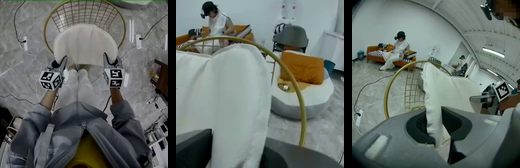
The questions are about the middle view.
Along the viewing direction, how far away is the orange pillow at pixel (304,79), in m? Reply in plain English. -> The estimated depth of the orange pillow at pixel (304,79) from the camera is 1.2 m.
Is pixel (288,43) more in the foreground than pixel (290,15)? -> Yep.
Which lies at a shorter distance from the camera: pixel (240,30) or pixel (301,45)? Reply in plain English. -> When pixel (240,30) and pixel (301,45) are compared by distance to the camera, the closer is pixel (301,45).
